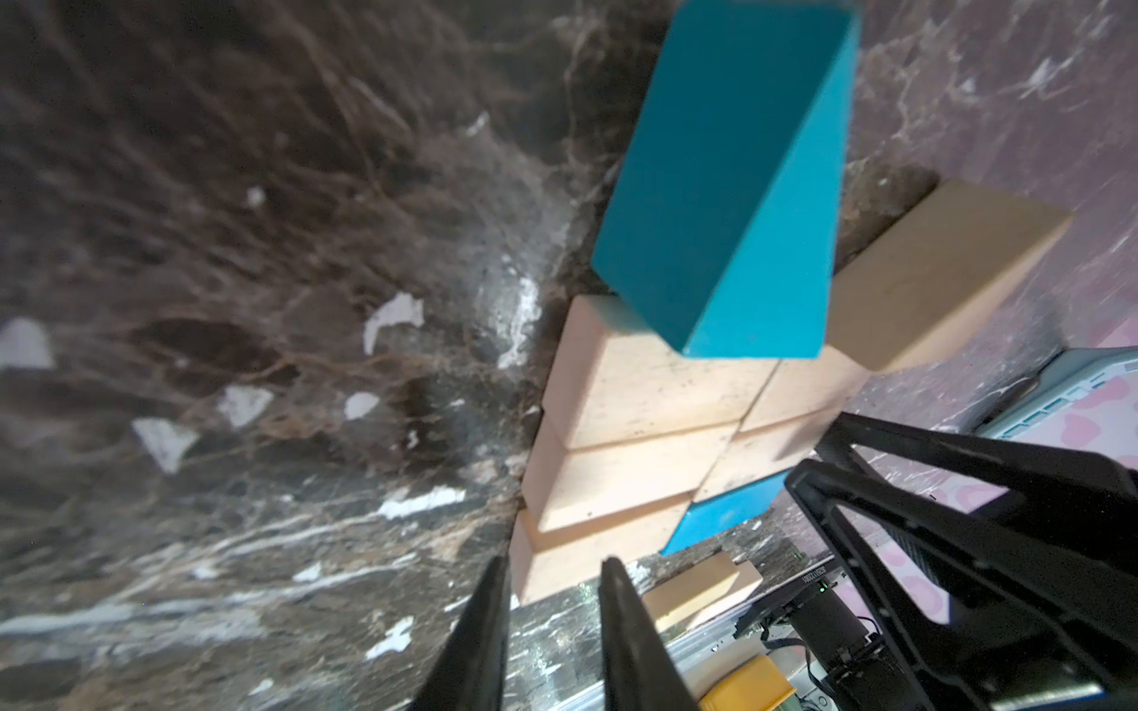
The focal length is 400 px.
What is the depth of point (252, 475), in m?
0.075
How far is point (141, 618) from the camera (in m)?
0.083
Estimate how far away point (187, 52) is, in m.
0.042
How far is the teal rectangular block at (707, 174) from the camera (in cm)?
5.7
